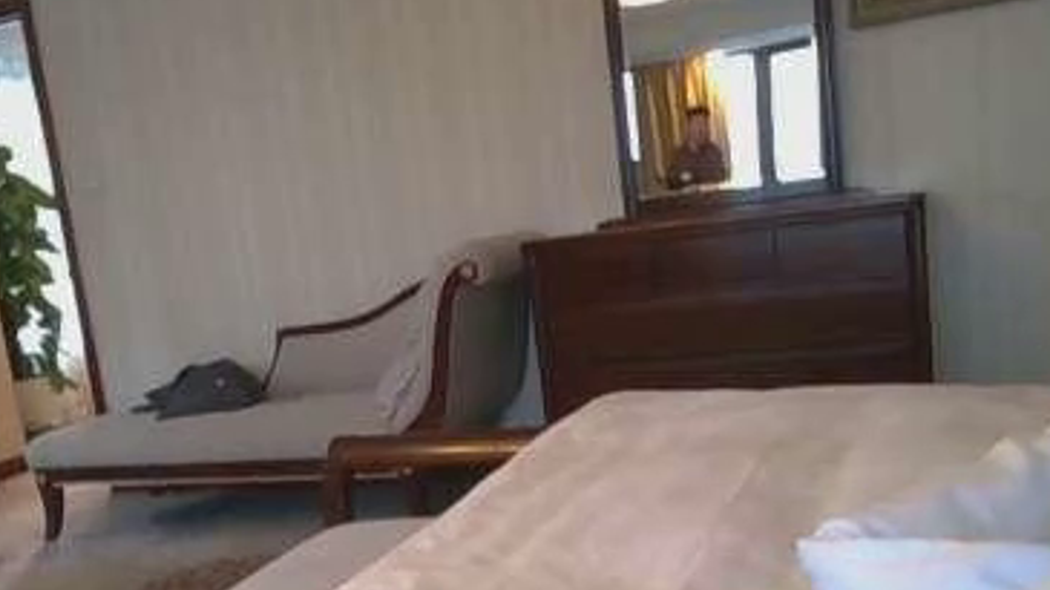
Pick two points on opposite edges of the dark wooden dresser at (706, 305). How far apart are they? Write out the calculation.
Actual span ≈ 107.7 cm
Opposite edges: (537, 322), (929, 283)
Span in the image = √((929 - 537)² + (322 - 283)²) = 394 px
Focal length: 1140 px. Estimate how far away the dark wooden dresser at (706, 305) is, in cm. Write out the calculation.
Distance from the camera = focal length · actual span / span in the image = 1140 · 107.7 / 394 = 311.6 cm
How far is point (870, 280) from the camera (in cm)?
301.1
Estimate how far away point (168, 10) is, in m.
4.054
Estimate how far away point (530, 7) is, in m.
3.585
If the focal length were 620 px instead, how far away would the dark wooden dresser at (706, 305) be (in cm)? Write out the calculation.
Distance from the camera = focal length · actual span / span in the image = 620 · 107.7 / 394 = 169.5 cm
